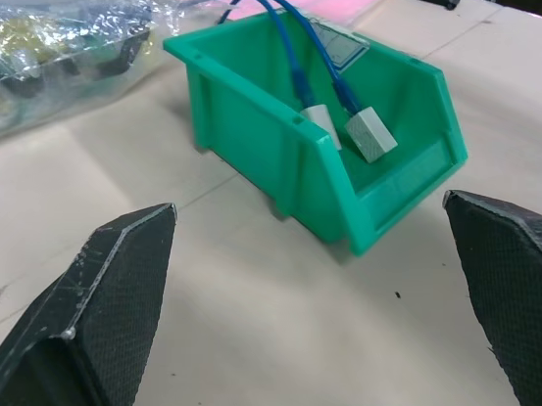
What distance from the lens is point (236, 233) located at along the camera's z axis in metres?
0.238

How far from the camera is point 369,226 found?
0.636 ft

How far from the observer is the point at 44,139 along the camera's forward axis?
11.82 inches

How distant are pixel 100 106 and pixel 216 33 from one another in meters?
0.122

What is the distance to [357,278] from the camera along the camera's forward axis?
0.216 meters

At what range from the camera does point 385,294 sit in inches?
8.21

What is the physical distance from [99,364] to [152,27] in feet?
1.017

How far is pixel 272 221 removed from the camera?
0.245 meters

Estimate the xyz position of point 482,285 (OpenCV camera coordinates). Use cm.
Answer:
(4.6, 1.8, 8.4)

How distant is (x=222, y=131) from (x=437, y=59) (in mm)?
296

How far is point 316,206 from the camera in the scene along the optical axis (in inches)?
8.51

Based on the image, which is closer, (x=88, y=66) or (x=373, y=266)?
(x=373, y=266)

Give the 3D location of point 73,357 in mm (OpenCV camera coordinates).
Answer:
(-29, 23, 58)

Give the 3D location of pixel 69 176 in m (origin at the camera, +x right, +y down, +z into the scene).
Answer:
(-0.143, -0.019, 0.273)

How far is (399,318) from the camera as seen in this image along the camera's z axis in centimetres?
19.9

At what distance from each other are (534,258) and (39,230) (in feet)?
0.832

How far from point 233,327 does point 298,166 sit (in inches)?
3.47

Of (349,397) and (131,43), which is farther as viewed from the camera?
(131,43)

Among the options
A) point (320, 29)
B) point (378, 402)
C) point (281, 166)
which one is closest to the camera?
point (378, 402)

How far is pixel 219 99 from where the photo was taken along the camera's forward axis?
0.788ft

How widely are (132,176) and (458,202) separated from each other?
0.230 metres

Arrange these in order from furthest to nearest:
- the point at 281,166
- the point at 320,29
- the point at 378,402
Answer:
the point at 320,29 → the point at 281,166 → the point at 378,402

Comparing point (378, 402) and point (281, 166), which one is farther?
point (281, 166)
